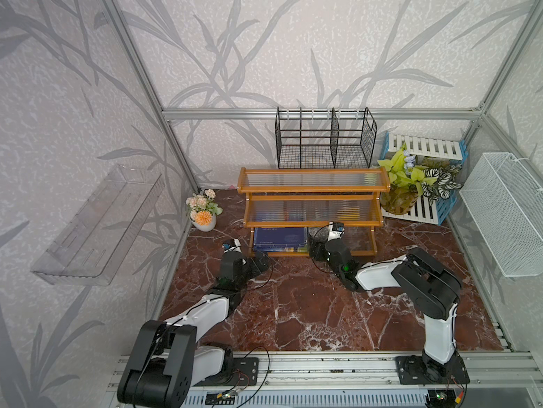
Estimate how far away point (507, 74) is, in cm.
83.9
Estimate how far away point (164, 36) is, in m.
0.783
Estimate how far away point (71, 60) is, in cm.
62.3
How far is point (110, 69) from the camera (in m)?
0.743
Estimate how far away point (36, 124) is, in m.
0.541
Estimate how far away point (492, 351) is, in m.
0.796
